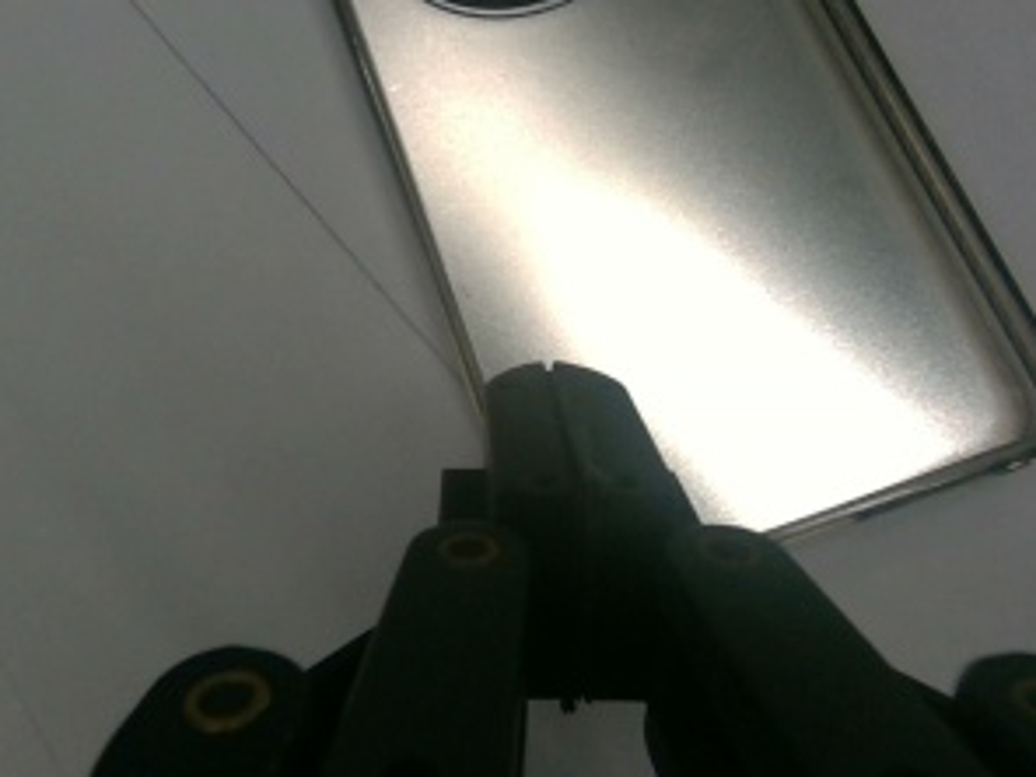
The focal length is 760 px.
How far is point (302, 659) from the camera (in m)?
0.123
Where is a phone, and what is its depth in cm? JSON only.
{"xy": [698, 222], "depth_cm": 12.7}
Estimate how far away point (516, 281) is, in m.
0.130
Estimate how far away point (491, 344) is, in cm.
12.9
